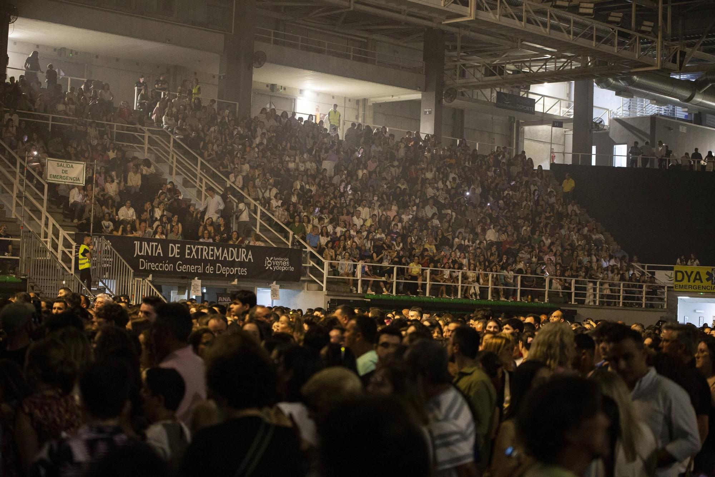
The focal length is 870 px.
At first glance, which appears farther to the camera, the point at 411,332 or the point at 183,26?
the point at 183,26

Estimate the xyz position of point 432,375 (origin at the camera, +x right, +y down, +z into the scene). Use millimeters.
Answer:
(373, 687, 4328)

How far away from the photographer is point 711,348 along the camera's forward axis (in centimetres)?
763

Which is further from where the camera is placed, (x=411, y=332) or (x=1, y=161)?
(x=1, y=161)

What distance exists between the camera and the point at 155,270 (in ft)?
60.8

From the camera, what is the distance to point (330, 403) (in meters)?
3.54

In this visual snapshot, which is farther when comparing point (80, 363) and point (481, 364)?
point (481, 364)

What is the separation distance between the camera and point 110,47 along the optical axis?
2892cm

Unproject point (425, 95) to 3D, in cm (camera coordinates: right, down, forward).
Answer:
(270, -568, 3438)

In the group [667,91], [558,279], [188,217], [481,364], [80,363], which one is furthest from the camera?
[667,91]

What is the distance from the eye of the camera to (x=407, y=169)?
98.8 ft

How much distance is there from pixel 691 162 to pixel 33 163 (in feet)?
90.5

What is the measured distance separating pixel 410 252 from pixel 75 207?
9896mm

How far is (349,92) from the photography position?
35.9m

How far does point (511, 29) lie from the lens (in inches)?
1024

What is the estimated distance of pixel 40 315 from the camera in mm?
7996

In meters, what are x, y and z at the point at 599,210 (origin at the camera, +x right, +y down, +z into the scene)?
(9.96, -1.16, 35.66)

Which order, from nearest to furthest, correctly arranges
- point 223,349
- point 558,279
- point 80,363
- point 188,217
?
1. point 223,349
2. point 80,363
3. point 188,217
4. point 558,279

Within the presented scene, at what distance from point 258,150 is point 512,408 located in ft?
72.4

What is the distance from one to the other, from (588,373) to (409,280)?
55.8ft

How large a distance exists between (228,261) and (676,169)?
22.9m

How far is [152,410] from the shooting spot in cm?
424

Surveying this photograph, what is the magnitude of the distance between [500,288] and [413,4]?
870 cm
